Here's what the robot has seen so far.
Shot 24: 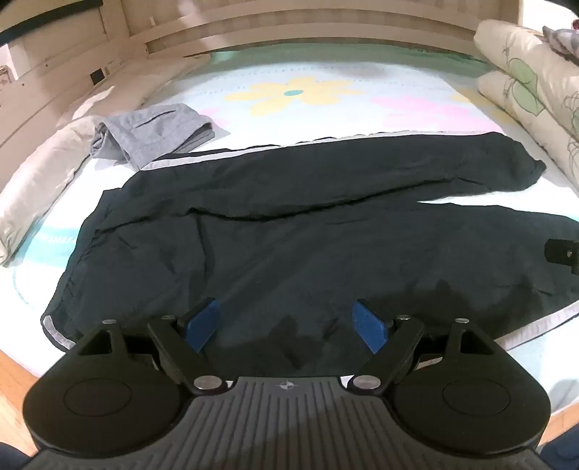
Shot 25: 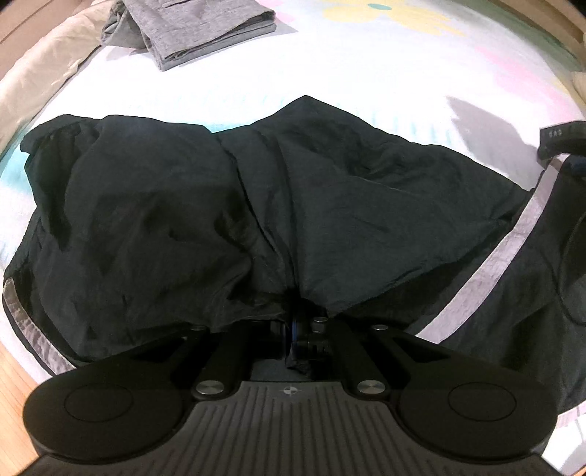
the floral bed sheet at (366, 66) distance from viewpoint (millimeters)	275
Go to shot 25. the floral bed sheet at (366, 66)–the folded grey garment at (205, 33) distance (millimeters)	218
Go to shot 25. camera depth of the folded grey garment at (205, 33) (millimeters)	274
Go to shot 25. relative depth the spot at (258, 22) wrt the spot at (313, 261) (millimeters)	146
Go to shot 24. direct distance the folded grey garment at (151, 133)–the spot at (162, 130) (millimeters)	25
